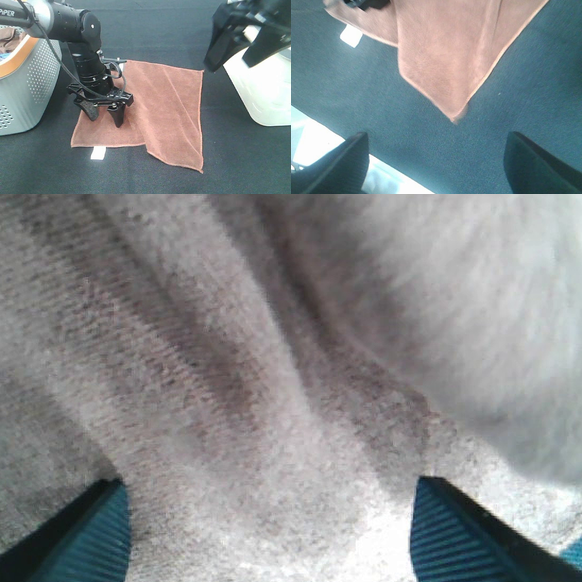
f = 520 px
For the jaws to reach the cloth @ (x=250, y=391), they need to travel 0cm to the left, 3cm up and 0cm forward.
